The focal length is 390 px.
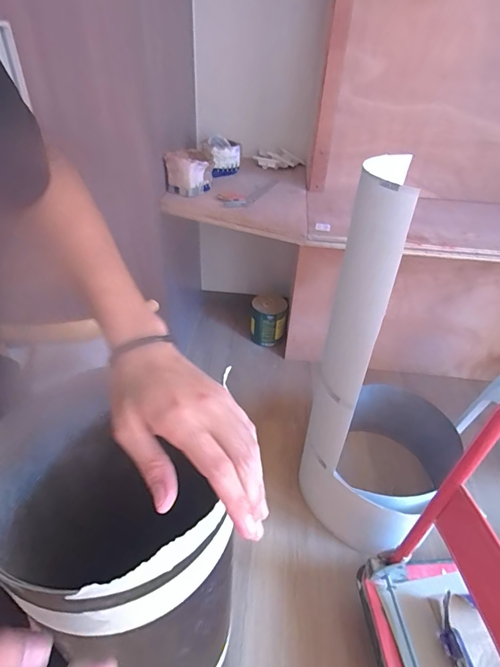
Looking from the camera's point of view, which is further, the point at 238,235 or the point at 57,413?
the point at 238,235

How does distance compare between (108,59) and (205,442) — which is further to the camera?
(108,59)

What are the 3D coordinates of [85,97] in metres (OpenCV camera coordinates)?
(-0.443, -0.632, 1.049)

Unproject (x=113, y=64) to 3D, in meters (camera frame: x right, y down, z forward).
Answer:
(-0.354, -0.697, 1.012)

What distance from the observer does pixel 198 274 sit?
199.7 cm

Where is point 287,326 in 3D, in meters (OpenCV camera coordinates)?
(0.184, -0.035, 1.890)

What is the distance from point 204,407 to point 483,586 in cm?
70.3

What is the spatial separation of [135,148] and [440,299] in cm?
130.2

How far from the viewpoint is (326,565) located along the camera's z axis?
1132mm

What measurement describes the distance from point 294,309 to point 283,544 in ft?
3.236

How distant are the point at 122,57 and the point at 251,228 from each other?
1.780ft

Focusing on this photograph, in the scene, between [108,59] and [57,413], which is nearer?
[57,413]

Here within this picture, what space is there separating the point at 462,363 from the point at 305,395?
0.764m

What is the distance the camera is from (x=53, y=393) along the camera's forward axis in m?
0.394

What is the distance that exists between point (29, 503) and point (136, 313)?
25.2 centimetres

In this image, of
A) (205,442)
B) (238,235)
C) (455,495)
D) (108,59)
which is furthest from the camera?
(238,235)

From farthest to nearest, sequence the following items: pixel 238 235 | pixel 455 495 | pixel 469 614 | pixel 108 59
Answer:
pixel 238 235 → pixel 108 59 → pixel 469 614 → pixel 455 495

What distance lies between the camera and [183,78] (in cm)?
122.8

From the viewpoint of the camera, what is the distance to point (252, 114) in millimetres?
1533

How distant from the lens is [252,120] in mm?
1556

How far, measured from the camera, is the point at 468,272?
1.549m

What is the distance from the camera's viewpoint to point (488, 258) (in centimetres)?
106.7

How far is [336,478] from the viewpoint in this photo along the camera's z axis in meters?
1.110
